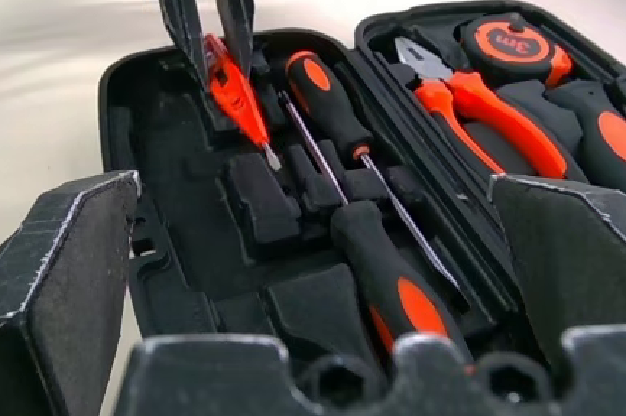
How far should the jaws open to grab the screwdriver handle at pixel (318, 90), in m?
Around 0.022 meters across.
